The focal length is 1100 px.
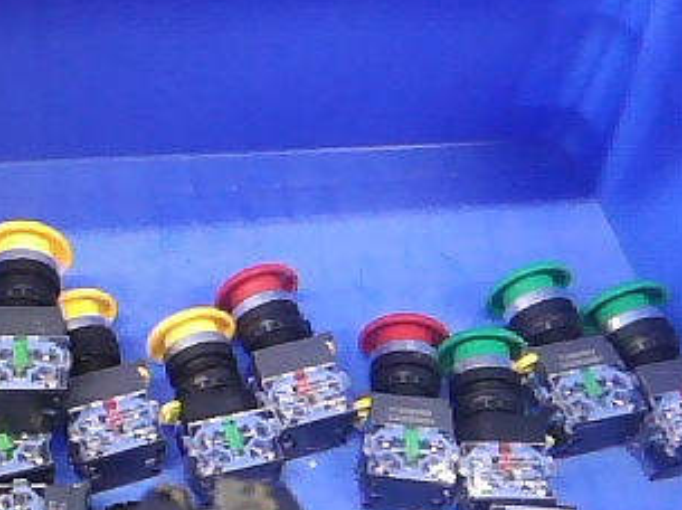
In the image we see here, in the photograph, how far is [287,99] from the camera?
1.724ft

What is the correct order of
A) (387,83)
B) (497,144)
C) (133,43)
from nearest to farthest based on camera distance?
1. (133,43)
2. (387,83)
3. (497,144)

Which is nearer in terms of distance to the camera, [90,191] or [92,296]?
[92,296]

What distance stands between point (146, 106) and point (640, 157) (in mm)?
226

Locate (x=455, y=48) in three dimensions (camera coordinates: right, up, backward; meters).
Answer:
(0.052, 0.095, -0.526)

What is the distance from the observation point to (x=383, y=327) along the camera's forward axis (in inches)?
18.07

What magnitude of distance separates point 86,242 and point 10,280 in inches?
3.49

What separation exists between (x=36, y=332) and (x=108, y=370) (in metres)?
0.038

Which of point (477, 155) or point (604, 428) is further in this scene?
point (477, 155)

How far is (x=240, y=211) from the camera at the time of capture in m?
0.523

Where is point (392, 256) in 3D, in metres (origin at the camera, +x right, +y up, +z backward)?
(0.024, -0.001, -0.521)

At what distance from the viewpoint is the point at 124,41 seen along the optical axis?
18.78 inches

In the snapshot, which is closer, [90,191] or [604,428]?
[604,428]

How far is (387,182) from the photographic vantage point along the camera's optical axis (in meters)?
0.551

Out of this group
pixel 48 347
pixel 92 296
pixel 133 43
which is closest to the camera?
pixel 48 347

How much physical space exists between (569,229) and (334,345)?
15.4 centimetres

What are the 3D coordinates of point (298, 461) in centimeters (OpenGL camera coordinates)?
(-1.7, -8.3, -44.1)

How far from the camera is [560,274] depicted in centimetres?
48.8

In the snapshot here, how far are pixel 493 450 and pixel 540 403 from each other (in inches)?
1.53

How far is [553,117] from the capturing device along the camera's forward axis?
1.876ft

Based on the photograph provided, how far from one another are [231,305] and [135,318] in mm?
45

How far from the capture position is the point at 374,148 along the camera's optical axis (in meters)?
0.563

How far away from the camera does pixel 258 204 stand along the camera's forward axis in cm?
52.8
